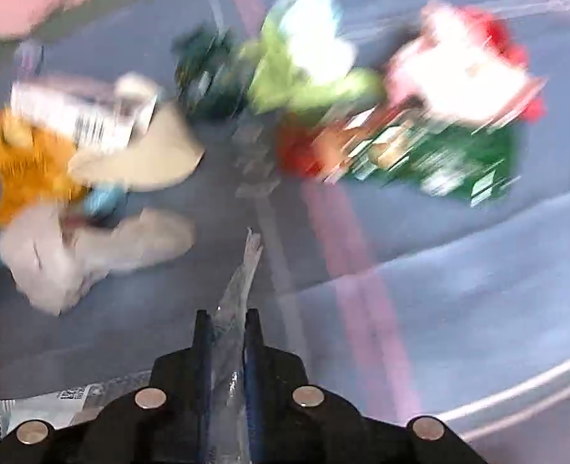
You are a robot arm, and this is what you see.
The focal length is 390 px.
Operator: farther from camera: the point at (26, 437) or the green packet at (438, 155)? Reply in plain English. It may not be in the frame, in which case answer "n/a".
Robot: From the camera's viewpoint, the farther of the point at (26, 437) and the green packet at (438, 155) is the green packet at (438, 155).
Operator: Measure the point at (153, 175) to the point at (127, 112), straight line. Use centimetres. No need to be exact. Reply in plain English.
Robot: The estimated distance from the point at (127, 112) to the point at (153, 175) is 5 centimeters.
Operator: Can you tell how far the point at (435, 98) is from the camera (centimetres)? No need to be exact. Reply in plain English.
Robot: Along the camera's viewing axis, the point at (435, 98) is 21 centimeters out.
